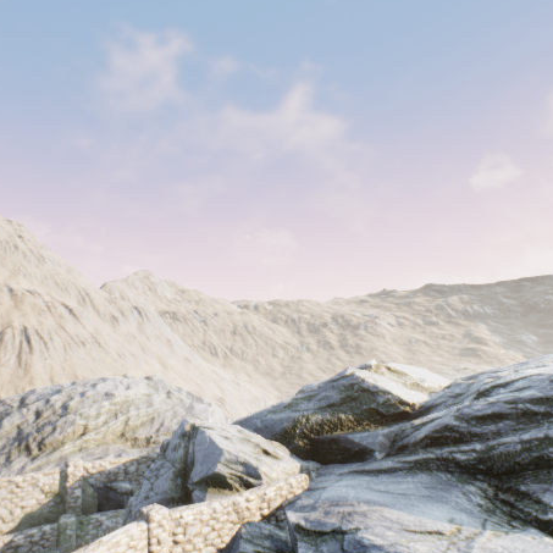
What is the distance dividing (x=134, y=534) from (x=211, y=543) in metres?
2.73

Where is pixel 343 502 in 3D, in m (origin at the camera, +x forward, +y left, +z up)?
(12.18, -1.92, -6.79)

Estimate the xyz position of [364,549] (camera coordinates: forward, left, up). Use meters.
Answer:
(9.59, -1.98, -6.42)

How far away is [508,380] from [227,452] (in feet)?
35.3

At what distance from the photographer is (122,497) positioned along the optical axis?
18.1 metres

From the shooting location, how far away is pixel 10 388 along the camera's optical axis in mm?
43761

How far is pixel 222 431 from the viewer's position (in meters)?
17.2

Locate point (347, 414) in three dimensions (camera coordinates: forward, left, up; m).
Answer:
(18.80, -3.16, -6.44)

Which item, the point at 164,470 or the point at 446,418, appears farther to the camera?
the point at 164,470

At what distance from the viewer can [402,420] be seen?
61.0 ft

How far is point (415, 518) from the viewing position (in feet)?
34.3

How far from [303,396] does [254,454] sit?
4637 mm

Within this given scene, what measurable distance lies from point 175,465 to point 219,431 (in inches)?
91.2

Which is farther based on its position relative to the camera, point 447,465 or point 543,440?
point 447,465

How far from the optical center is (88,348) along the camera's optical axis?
195 feet

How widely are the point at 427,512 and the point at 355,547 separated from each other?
2.24 metres

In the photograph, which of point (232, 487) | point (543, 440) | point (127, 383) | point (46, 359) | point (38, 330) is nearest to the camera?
point (543, 440)

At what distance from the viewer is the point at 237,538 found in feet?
40.8

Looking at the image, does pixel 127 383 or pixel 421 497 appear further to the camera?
pixel 127 383

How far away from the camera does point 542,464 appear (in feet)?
37.9

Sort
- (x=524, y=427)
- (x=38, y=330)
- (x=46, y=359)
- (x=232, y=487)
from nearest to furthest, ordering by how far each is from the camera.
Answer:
(x=524, y=427) → (x=232, y=487) → (x=46, y=359) → (x=38, y=330)

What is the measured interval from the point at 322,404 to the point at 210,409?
39.5 feet

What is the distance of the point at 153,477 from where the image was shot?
1551cm
